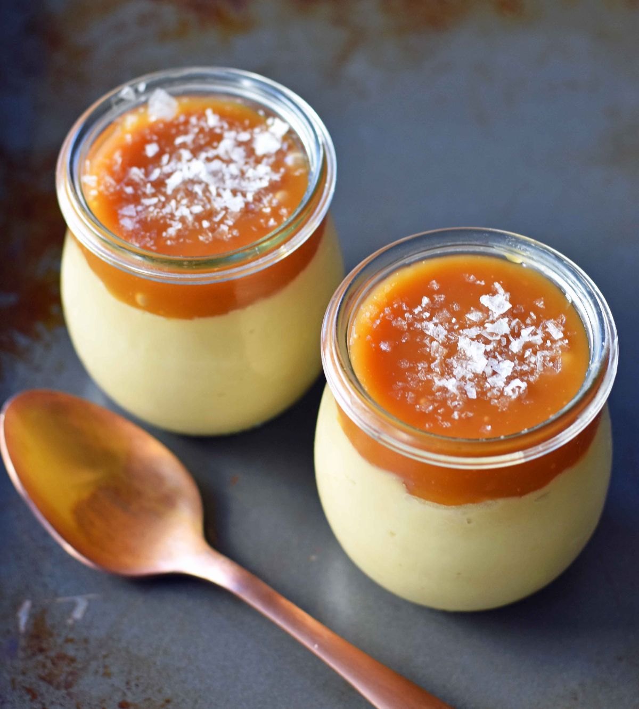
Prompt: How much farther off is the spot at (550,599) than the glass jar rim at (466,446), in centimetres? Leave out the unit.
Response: 5.8

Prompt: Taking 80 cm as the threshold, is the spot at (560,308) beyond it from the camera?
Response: nope

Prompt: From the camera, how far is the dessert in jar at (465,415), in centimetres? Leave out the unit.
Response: 33.4

